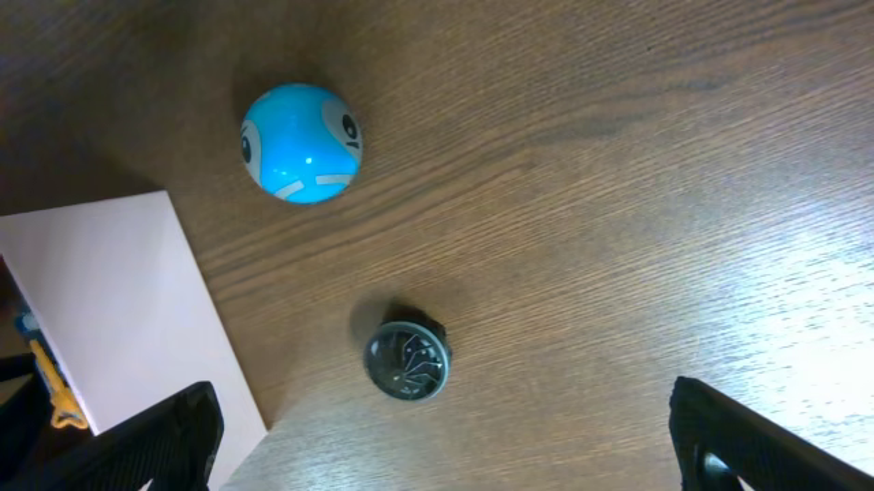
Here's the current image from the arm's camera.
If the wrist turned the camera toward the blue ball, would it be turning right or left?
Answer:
left
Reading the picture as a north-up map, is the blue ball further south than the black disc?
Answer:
no
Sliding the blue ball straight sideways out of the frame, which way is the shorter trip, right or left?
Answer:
left
